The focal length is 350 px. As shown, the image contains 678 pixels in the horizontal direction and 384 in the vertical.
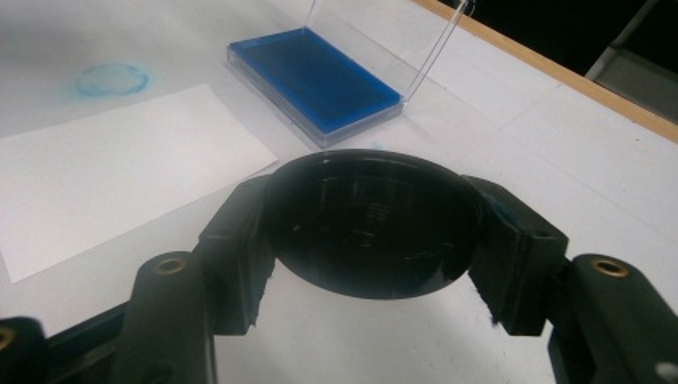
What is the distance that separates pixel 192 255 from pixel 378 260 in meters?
0.038

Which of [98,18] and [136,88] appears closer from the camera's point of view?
[136,88]

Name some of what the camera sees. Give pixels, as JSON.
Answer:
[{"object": "round black cap", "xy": [373, 232]}]

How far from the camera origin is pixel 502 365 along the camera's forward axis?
0.172m

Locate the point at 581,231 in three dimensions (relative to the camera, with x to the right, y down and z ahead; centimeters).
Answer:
(17.0, 2.8, 24.2)

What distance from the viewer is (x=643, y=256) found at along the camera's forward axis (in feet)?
0.770

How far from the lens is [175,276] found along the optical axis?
6.5 centimetres

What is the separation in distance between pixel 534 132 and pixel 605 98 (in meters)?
0.188

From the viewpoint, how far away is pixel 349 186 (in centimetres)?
9.2

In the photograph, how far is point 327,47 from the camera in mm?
322

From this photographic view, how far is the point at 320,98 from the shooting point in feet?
0.885

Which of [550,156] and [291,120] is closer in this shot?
[291,120]

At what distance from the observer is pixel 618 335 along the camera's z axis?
0.050m

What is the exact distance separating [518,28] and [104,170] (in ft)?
5.992

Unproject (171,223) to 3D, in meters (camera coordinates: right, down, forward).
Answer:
(-0.093, 0.018, 0.195)

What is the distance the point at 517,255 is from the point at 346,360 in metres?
0.117

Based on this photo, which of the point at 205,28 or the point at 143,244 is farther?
the point at 205,28

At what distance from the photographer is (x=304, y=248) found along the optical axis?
3.05 inches
